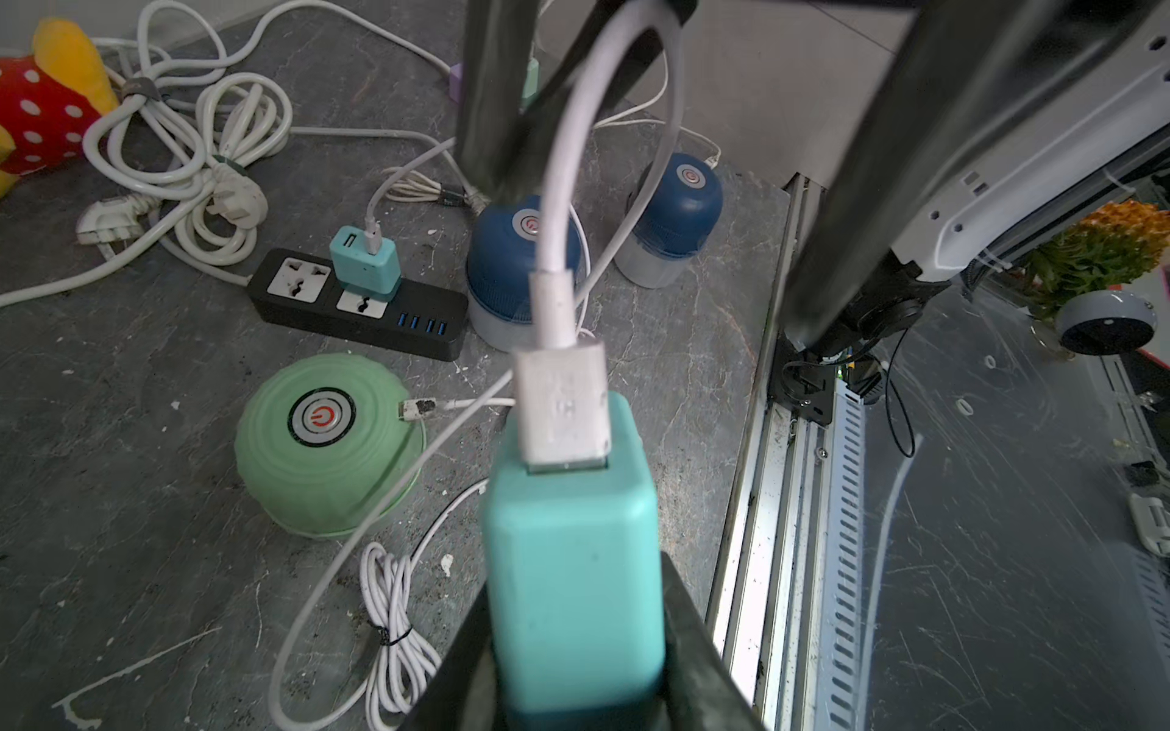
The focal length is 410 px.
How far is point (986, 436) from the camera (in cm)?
49.4
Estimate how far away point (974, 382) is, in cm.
53.7
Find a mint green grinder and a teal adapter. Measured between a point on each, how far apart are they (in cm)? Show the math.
Mint green grinder: at (326, 448), depth ~ 19.8 cm
Teal adapter: at (570, 526), depth ~ 6.1 cm
Difference in the image plane ~ 12.4 cm
Depth difference = 19.8 - 6.1 = 13.7 cm
Straight-line distance = sqrt(difference in the image plane**2 + depth difference**2) = sqrt(12.4**2 + 13.7**2) = 18.5 cm
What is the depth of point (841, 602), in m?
0.349
